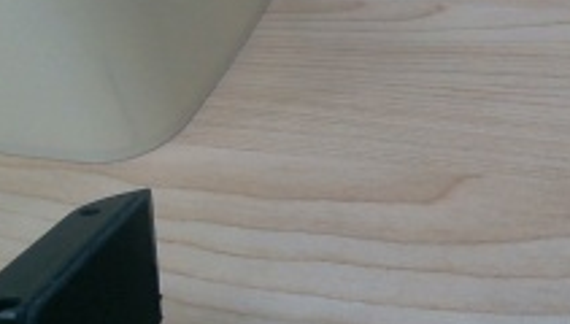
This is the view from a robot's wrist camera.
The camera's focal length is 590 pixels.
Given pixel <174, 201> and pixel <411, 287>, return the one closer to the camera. Should be pixel <411, 287>.
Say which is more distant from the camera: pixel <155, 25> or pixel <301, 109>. Probably pixel <301, 109>.
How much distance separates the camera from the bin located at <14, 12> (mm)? That's 152 mm.
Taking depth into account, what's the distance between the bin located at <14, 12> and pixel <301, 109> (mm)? Approximately 88 mm.
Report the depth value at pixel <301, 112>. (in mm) About 198 mm.
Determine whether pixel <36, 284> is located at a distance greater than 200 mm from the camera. No.
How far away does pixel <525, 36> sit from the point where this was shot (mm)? Its depth is about 215 mm.
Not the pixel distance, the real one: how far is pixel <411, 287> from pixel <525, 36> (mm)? I get 123 mm.
